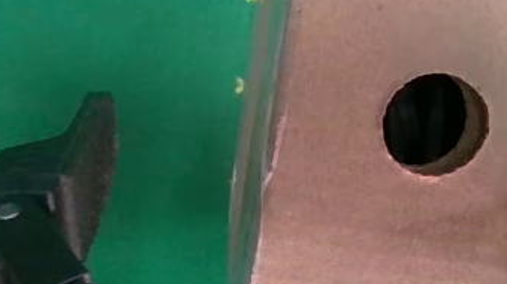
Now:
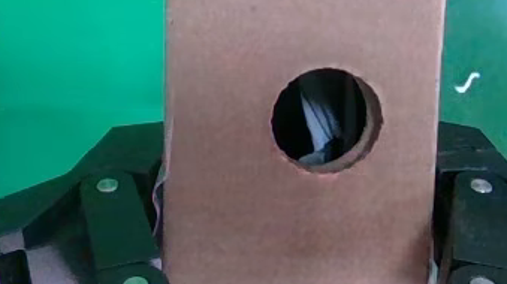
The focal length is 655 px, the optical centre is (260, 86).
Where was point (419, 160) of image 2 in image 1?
moved
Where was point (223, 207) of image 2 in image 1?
moved
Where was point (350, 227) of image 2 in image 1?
moved
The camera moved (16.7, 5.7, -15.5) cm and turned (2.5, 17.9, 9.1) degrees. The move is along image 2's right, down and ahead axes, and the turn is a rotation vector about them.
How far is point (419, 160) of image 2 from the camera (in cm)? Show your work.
In image 1: it moved, so can't triangulate
Estimated depth ≈ 12.1 cm
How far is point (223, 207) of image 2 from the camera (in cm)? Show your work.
In image 1: it moved, so can't triangulate
Estimated depth ≈ 12.0 cm
